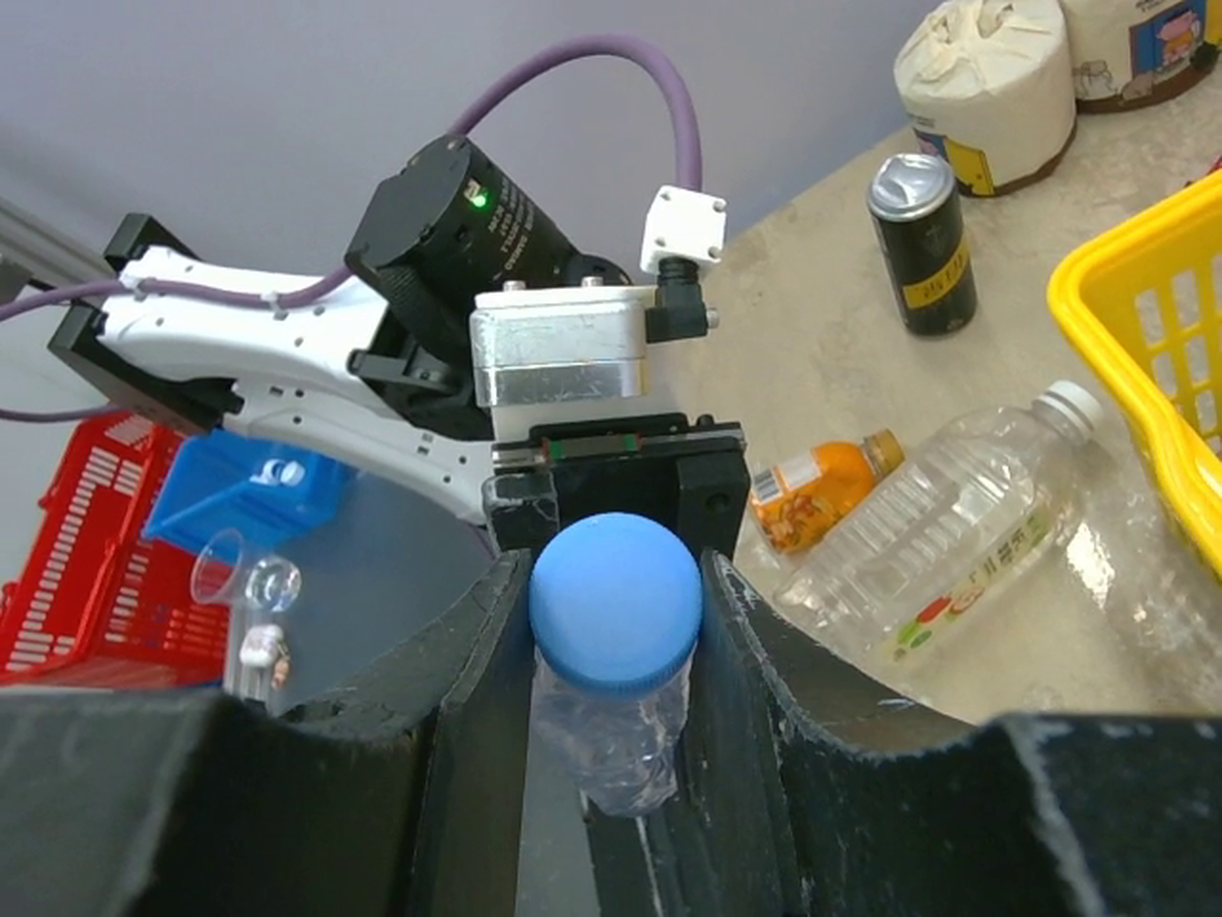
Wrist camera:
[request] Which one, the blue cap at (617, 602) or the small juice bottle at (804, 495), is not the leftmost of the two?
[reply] the small juice bottle
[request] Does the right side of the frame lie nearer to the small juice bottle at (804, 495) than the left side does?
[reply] yes
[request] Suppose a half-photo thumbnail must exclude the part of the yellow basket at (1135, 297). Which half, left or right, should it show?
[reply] left
